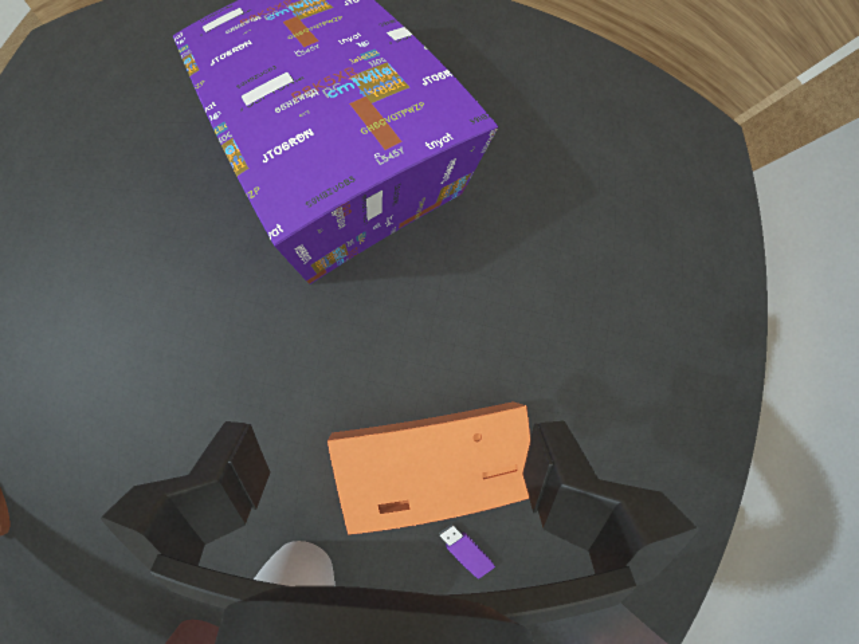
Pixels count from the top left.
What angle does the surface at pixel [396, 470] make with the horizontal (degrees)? 0
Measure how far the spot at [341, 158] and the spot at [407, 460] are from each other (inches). 6.7
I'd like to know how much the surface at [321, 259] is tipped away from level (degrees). 90
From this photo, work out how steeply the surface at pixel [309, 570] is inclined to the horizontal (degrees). 85
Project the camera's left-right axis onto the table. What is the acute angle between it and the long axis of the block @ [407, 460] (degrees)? 9
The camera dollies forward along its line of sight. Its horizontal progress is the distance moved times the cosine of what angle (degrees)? 80
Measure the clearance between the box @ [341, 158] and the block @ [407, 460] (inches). 3.9
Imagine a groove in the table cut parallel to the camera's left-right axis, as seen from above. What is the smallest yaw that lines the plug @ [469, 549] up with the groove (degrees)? 53
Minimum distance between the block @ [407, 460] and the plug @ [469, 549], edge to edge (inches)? 0.6
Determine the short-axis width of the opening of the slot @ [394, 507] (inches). 0.3
